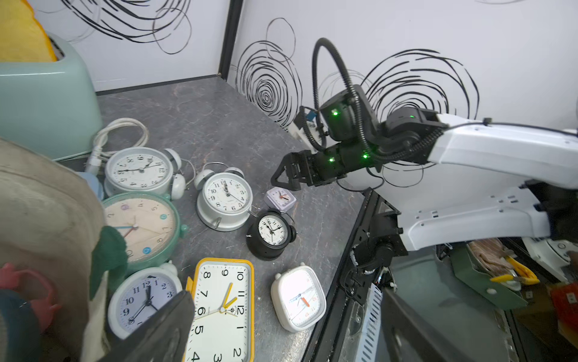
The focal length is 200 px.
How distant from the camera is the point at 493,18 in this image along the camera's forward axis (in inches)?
17.16

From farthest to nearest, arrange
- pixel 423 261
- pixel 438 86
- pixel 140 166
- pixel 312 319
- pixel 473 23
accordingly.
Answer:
pixel 423 261 → pixel 438 86 → pixel 473 23 → pixel 140 166 → pixel 312 319

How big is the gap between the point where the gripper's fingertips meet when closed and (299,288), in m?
0.315

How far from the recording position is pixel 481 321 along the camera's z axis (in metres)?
0.566

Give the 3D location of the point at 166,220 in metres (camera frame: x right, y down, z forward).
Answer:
(-0.205, 0.060, 0.343)

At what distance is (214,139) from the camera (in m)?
0.575

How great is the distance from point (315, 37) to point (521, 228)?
64.4 centimetres

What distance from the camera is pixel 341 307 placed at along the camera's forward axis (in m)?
0.426

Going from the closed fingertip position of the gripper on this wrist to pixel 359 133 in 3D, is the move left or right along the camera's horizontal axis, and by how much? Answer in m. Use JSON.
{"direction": "right", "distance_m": 0.113}

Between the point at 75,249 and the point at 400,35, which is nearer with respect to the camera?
the point at 75,249

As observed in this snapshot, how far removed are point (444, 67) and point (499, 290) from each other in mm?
616

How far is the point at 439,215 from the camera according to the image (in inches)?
14.59

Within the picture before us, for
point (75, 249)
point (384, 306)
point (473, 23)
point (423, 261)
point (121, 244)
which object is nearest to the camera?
point (384, 306)

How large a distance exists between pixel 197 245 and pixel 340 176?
29.8cm

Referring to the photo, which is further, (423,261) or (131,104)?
(423,261)

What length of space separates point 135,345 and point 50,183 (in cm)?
22.6

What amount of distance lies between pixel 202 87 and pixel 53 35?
0.397 metres

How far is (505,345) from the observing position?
1.804 feet

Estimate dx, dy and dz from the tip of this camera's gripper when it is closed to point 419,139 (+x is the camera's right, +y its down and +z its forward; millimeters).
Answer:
(187, -108, 190)

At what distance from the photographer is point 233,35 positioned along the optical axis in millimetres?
750

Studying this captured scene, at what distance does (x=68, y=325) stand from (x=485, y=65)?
2.873ft

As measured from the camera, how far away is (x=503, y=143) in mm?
262

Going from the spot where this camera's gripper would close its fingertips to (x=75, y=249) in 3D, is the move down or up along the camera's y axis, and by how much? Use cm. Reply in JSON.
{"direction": "down", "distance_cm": 2.3}

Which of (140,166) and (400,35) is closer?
(140,166)

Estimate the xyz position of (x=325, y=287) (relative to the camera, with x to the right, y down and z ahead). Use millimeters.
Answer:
(85, 214, 441)

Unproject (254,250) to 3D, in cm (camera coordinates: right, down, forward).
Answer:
(-6.6, 12.8, 41.0)

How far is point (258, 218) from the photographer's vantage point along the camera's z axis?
42.0 centimetres
